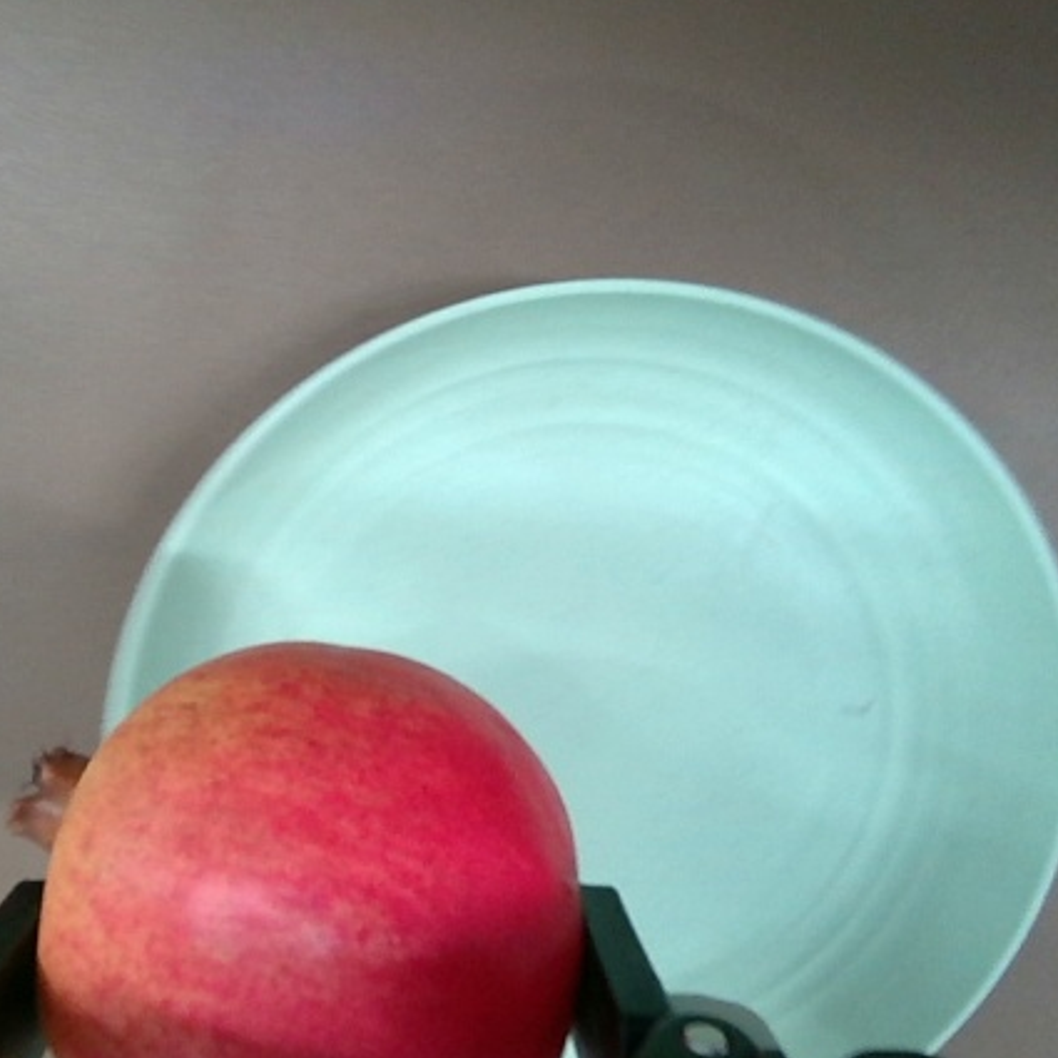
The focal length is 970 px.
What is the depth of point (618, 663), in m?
0.25
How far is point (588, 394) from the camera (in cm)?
23.1
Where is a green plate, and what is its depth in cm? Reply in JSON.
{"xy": [683, 524], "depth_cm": 24.0}
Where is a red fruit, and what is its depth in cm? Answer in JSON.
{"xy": [312, 929], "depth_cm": 10.7}
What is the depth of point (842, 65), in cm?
22.1
